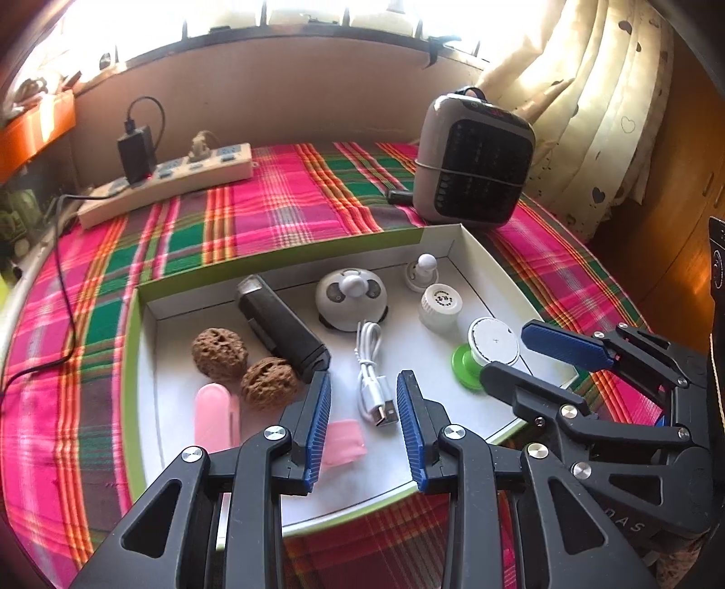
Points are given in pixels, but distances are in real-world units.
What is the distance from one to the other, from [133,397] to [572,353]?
0.230m

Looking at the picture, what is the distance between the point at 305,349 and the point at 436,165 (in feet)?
0.622

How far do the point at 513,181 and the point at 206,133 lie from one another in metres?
0.379

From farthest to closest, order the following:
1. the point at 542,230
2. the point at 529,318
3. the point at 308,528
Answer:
the point at 542,230 → the point at 529,318 → the point at 308,528

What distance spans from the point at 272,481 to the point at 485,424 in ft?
0.419

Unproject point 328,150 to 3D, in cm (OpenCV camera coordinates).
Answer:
(-5.1, -24.1, 37.6)

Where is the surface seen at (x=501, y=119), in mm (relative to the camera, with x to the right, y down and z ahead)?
(122, -165, 180)

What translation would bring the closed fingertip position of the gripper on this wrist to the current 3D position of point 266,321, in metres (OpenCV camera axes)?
(-0.049, -0.028, 0.009)

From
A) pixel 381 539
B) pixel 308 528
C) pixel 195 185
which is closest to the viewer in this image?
pixel 308 528

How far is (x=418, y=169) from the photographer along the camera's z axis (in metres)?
0.233

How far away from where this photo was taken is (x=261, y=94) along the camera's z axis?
1.129 ft

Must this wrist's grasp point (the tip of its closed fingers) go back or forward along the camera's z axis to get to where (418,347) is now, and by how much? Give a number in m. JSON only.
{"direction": "forward", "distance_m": 0.040}

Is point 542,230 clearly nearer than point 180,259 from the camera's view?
No

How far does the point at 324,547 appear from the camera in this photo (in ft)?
0.309

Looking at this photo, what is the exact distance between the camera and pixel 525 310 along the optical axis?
164 mm

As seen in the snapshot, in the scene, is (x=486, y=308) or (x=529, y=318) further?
(x=486, y=308)

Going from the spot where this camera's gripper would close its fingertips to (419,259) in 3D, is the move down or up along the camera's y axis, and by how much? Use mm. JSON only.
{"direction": "up", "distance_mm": 66}

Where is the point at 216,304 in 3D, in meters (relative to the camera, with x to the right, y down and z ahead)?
(-0.098, -0.003, 0.169)

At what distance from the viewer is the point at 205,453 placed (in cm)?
6.5

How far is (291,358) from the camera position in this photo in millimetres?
131

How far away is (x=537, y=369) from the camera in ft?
0.528

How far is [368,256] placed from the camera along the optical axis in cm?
19.5

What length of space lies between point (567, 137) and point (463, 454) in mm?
770

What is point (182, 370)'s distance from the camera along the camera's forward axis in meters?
0.137

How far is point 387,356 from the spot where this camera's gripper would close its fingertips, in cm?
3.7

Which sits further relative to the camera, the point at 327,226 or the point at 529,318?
the point at 327,226

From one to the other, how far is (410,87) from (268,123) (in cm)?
27.0
